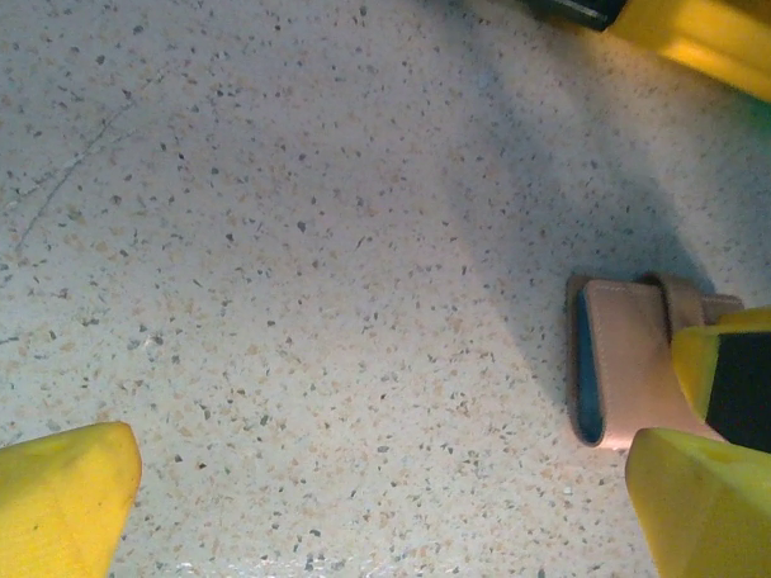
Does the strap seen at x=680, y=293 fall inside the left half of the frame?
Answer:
no
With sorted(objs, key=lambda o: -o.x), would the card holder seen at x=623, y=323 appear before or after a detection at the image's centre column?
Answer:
before
